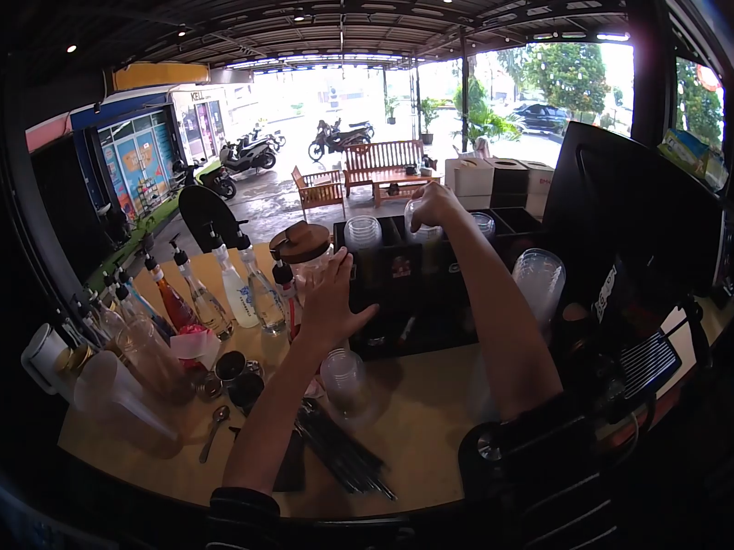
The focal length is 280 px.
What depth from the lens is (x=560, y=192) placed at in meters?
0.413

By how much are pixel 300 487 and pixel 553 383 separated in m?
0.406

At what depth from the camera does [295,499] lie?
339 millimetres

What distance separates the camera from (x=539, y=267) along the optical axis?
274 mm

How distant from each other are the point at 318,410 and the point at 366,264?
274 millimetres

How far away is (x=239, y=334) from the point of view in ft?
2.098

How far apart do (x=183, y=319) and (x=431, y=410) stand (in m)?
0.604

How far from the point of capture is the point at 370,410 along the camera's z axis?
18.27 inches

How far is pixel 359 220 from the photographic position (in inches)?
18.49

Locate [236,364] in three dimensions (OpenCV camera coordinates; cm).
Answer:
(-26.2, 17.8, 50.2)

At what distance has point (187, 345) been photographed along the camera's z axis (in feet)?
1.684

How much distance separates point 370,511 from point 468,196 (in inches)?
30.83

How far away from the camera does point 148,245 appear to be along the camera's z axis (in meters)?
3.935

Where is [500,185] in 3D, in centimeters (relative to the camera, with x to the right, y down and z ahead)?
(75.5, -51.2, 141.2)

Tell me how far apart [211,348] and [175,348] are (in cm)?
8.9

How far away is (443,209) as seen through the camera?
1.093ft

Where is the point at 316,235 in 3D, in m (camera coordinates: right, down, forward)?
(-0.099, -0.077, 0.543)

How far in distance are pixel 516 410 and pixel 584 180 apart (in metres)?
0.404
